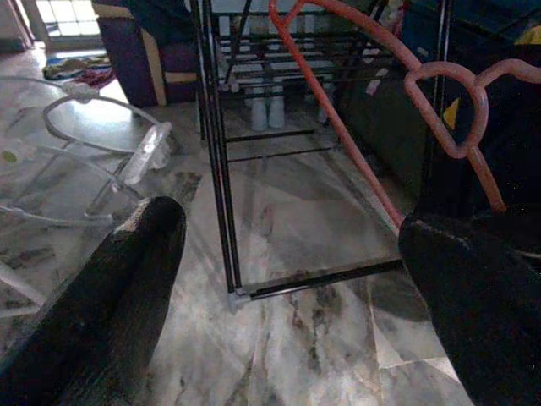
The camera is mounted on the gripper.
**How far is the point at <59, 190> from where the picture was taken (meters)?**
Roughly 1.149 meters.

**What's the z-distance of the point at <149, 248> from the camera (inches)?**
I'd estimate 2.9 inches.

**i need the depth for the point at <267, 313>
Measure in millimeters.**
882 millimeters from the camera.

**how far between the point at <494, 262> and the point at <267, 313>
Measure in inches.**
It's about 33.8 inches.

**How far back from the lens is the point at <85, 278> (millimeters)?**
62 millimeters from the camera.

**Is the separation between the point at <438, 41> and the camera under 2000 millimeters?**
yes

